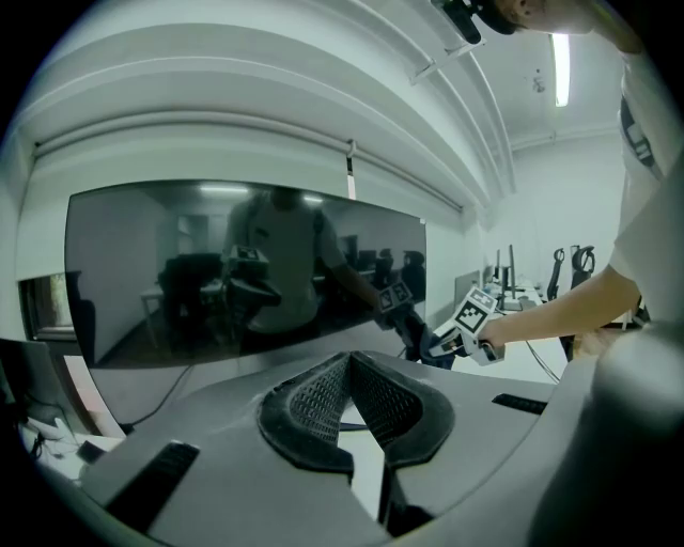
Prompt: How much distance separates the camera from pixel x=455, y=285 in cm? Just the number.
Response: 86.1

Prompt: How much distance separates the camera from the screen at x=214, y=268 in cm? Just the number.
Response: 14.0

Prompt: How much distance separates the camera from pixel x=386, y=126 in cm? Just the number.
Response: 64.7

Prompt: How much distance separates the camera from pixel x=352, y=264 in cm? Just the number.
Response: 24.5

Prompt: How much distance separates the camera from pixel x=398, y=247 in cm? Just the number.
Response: 30.9

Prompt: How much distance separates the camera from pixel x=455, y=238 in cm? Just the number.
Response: 157.8

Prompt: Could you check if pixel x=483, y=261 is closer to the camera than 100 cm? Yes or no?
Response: No

